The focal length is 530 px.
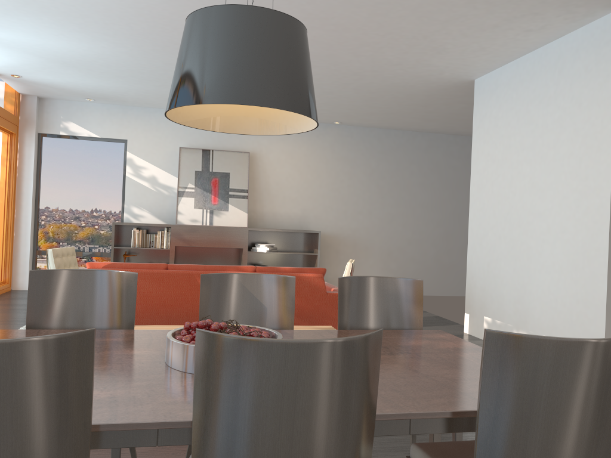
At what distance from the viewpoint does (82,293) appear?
2557mm

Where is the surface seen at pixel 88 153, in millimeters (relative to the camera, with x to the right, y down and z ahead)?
(-3676, -1198, 8942)

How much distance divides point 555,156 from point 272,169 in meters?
5.41

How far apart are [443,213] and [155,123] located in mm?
5617

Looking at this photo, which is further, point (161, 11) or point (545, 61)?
point (545, 61)

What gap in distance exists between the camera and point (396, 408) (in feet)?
4.96

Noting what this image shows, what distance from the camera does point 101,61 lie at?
650 centimetres

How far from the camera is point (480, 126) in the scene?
252 inches

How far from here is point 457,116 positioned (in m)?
8.69

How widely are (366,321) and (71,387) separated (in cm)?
189

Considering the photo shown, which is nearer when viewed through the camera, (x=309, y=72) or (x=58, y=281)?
(x=309, y=72)

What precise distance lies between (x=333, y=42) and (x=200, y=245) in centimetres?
434

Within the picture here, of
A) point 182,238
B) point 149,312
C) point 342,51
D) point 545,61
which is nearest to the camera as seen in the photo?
point 149,312

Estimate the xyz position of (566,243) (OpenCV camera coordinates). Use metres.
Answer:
(2.40, 0.18, 4.87)

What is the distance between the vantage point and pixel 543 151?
525 cm

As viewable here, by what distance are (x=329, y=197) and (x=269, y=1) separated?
18.0ft

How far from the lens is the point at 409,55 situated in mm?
5799

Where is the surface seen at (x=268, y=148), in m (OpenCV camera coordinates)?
(-0.67, -1.36, 9.54)

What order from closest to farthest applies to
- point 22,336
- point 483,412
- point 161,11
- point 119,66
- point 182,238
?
point 483,412 → point 22,336 → point 161,11 → point 119,66 → point 182,238

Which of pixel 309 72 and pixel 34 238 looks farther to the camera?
pixel 34 238

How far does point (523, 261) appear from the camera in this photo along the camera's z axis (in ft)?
18.0

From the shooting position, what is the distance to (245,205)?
9.15 meters

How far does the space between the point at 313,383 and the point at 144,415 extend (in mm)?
490
